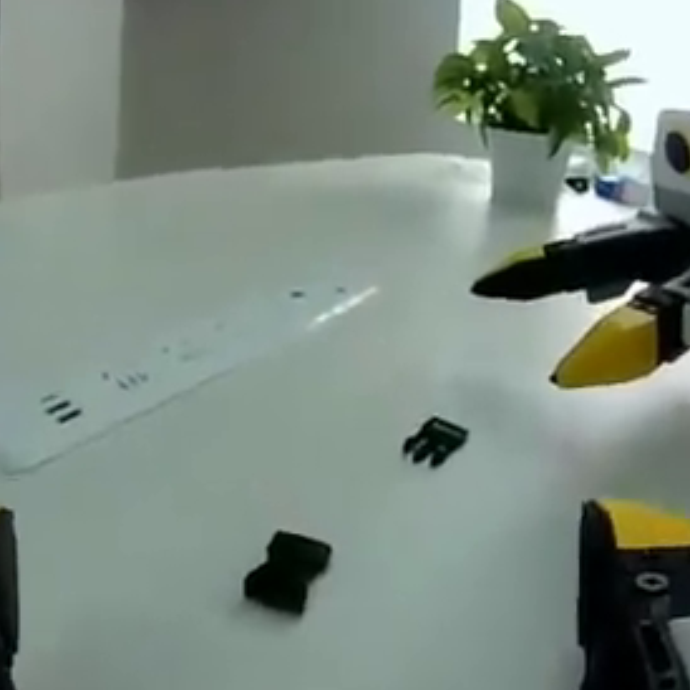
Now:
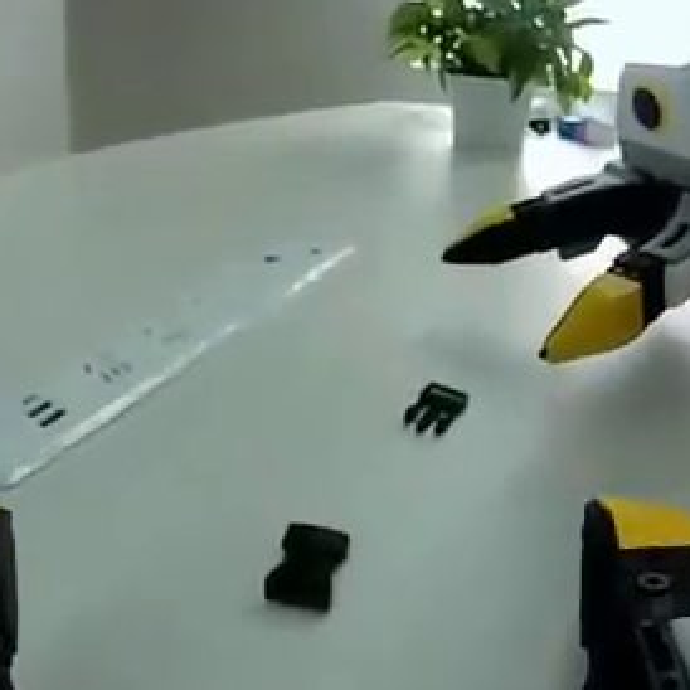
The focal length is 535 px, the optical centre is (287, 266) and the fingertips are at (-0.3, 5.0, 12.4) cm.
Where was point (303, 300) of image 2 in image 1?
[324, 333]
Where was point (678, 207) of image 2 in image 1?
out of view
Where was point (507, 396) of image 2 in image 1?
[515, 439]
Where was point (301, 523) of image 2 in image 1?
[287, 532]
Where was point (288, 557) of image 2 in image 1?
[270, 560]
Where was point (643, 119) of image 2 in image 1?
[675, 164]
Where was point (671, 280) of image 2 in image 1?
[689, 319]
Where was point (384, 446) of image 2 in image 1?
[381, 473]
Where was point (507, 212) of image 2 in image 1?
[537, 251]
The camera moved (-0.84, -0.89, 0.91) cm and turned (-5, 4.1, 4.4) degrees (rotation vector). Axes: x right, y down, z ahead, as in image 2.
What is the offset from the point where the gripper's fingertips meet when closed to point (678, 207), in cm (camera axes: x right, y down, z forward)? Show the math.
In image 1: out of view, so can't triangulate
Depth by eye ~ 22.1 cm
Right of the camera ~ 20.2 cm
Down from the camera ~ -3.0 cm
Offset = (right, down, depth) - fingertips = (20.2, -3.0, 22.1) - (-0.3, 5.0, 12.4) = (20.5, -8.0, 9.7) cm
Would the fingertips close on that exact spot? no
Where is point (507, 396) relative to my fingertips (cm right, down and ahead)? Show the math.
In image 1: (515, 439)
Lens distortion: too large to triangulate
Depth by eye ~ 22.4 cm
Right of the camera ~ 10.0 cm
Down from the camera ~ 5.9 cm
Offset = (right, down, depth) - fingertips = (10.0, 5.9, 22.4) - (-0.3, 5.0, 12.4) = (10.3, 0.9, 10.0) cm
Would the fingertips close on that exact spot? no
